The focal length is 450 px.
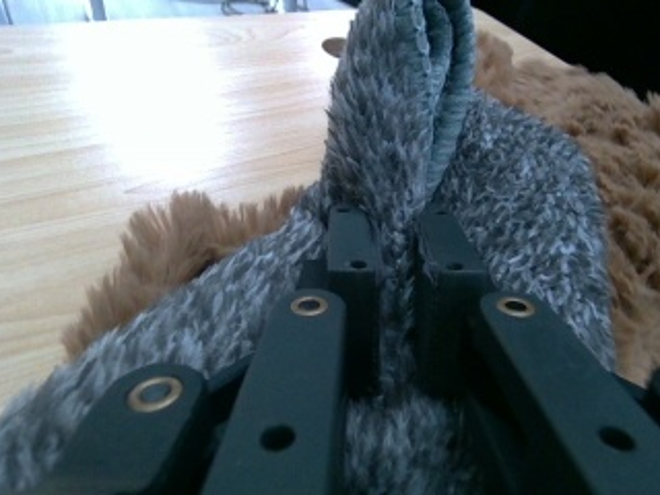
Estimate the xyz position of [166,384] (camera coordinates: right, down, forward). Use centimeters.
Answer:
(-2.3, 1.9, 6.5)

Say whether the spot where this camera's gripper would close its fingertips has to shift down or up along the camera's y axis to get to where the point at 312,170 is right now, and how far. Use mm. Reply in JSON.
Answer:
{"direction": "up", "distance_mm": 45}

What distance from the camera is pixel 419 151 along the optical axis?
0.107 metres

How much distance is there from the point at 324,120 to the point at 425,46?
230 mm

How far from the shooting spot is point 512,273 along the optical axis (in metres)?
0.102

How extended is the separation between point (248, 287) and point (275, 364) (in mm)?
45

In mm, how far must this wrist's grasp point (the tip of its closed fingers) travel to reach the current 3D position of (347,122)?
28

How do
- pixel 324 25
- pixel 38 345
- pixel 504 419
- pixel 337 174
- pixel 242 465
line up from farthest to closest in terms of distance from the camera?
pixel 324 25 > pixel 38 345 > pixel 337 174 > pixel 504 419 > pixel 242 465

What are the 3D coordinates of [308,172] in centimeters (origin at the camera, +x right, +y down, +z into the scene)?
(-1.3, -4.8, 28.5)

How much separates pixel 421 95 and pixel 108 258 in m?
0.174

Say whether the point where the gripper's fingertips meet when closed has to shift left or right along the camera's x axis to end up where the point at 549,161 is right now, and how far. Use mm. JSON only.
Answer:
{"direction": "right", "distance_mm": 63}

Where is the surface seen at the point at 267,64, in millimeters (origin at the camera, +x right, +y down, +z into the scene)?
(-51, -150, 372)

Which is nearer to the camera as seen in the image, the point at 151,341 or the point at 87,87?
the point at 151,341

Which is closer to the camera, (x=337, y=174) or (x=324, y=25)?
(x=337, y=174)

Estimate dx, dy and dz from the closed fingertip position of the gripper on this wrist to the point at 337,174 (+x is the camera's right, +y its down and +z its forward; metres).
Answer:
(-0.010, -0.014, 0.008)

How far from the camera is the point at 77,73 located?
1.055 feet

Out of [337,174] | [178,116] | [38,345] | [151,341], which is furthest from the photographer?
[178,116]

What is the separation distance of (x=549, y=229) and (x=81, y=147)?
0.260 meters

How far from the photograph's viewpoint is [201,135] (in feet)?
0.967

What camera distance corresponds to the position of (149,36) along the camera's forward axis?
376mm

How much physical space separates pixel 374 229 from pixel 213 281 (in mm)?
41

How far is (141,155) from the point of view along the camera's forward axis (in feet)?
0.893

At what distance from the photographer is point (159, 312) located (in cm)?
10.1

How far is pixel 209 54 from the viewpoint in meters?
0.369

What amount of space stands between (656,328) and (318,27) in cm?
40.5

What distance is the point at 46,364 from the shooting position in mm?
180

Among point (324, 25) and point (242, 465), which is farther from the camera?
point (324, 25)
